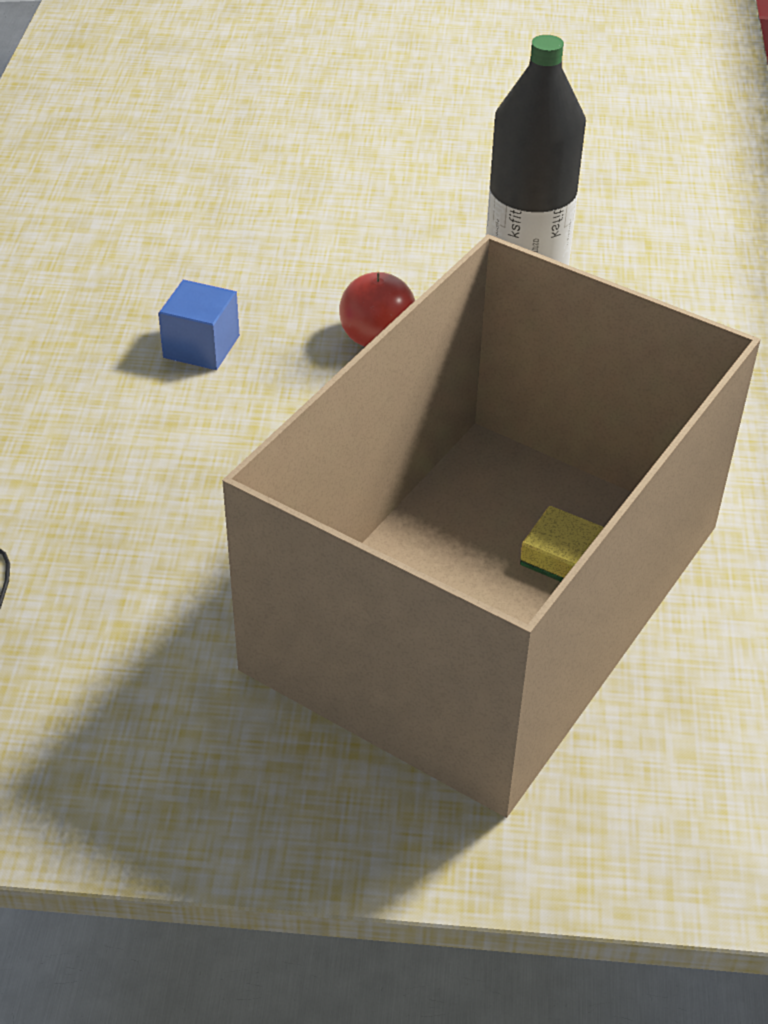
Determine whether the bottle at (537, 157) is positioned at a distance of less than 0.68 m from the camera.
no
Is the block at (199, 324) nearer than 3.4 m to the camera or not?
yes
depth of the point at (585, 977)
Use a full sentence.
The depth at the point at (585, 977) is 1.95 m.
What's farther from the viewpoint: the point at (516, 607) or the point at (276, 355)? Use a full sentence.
Of the point at (516, 607) and the point at (276, 355), the one sitting further away is the point at (276, 355).
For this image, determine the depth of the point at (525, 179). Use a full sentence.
The point at (525, 179) has a depth from the camera of 1.46 m.
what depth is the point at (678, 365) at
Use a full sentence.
Looking through the camera, the point at (678, 365) is about 1.30 m away.
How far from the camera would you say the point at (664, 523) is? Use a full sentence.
The image puts the point at (664, 523) at a depth of 1.22 m.
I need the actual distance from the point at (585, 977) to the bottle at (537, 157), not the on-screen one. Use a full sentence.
The point at (585, 977) and the bottle at (537, 157) sit about 1.07 m from each other.
